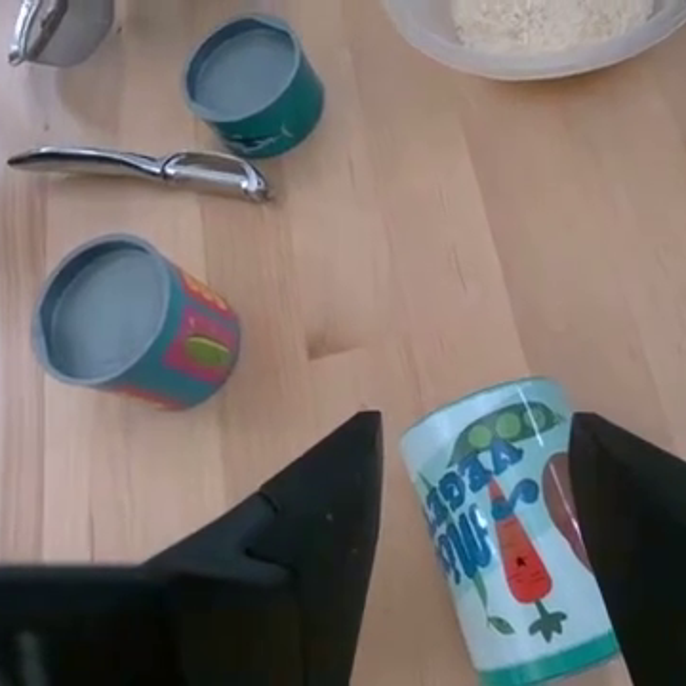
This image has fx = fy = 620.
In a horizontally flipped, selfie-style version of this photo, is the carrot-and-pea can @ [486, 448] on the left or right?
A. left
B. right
A. left

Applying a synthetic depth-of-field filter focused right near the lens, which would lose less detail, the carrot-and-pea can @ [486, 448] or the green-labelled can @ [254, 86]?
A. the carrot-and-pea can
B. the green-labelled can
A. the carrot-and-pea can

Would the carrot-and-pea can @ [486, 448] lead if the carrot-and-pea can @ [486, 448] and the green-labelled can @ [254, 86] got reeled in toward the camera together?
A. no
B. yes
B. yes

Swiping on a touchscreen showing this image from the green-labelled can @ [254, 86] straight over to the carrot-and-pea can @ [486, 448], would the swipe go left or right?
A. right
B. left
A. right

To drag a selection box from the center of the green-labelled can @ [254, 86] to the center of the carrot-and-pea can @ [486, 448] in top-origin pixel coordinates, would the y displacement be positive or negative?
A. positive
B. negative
A. positive

